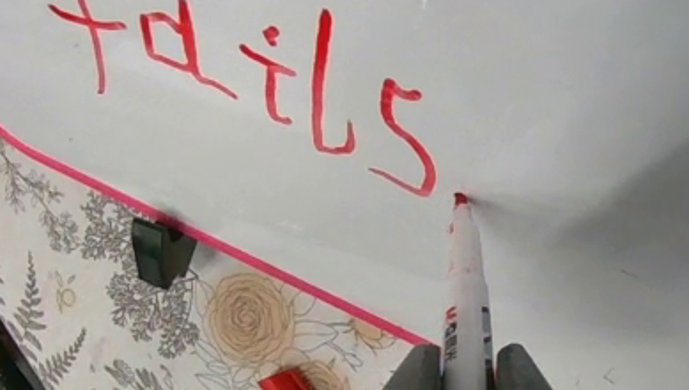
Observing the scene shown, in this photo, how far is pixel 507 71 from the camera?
15.6 cm

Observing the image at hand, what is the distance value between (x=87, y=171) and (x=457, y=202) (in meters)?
0.173

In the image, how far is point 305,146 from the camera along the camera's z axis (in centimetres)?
21.8

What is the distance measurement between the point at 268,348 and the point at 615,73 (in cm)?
21.7

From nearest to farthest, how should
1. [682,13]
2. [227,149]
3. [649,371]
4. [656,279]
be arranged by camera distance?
[682,13], [656,279], [649,371], [227,149]

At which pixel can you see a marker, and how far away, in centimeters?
[466, 293], 15.6 centimeters

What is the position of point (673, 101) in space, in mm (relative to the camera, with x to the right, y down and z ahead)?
(61, -18, 136)

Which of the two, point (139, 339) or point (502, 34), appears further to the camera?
point (139, 339)

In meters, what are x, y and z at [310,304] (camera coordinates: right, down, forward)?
(-0.013, 0.044, 0.314)

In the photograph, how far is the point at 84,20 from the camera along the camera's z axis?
0.236 m

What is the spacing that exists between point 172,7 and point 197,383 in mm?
182

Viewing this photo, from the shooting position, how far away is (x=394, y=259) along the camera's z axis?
0.768 feet

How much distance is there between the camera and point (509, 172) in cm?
17.7

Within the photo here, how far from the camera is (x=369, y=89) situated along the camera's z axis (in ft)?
0.608

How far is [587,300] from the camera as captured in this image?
0.635ft

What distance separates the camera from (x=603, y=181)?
0.528 ft

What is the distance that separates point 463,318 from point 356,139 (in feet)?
0.223

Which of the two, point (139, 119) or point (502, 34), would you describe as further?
point (139, 119)
